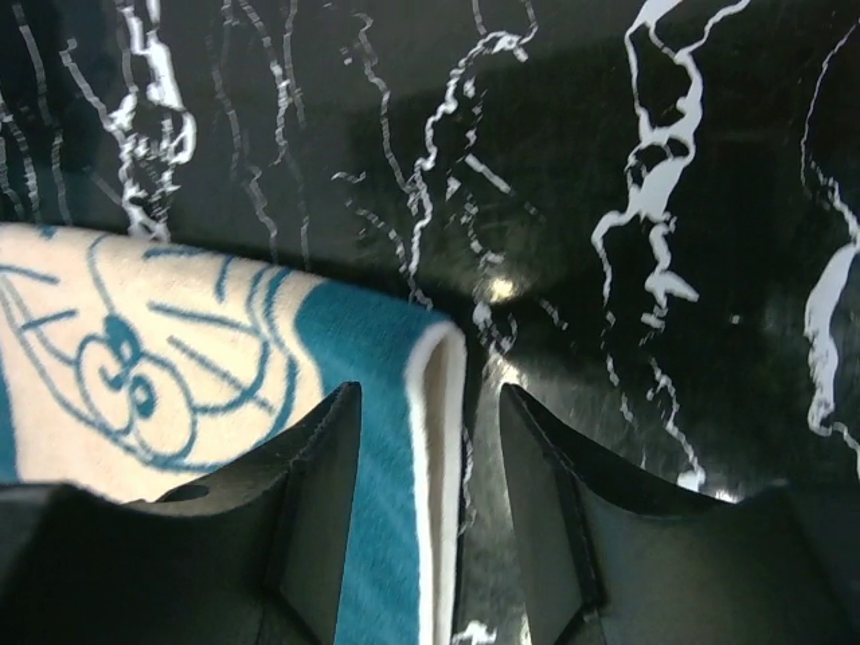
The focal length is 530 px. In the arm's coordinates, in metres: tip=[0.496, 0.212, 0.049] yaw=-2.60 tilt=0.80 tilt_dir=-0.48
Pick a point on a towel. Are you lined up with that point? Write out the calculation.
Towel: at (156, 359)
Where the gripper would land if lowered straight down: (478, 366)
Offset right in the picture ≈ -0.156 m
Offset up in the picture ≈ -0.013 m
Picture right, in the arm's axes = (cos(yaw), sin(yaw)) = (cos(-2.60), sin(-2.60)) = (-0.857, -0.516)
Picture up, in the arm's axes = (-sin(yaw), cos(yaw)) = (0.516, -0.857)
Move = offset right × picture right + offset up × picture up = -0.156 × (-0.857, -0.516) + (-0.013) × (0.516, -0.857) = (0.127, 0.092) m
Goal = tip + move = (0.496, 0.212) + (0.127, 0.092) = (0.623, 0.304) m
Length of the move = √(0.127² + 0.092²) = 0.157 m
Lined up (within 0.02 m)? 0.157 ≥ 0.02, so no
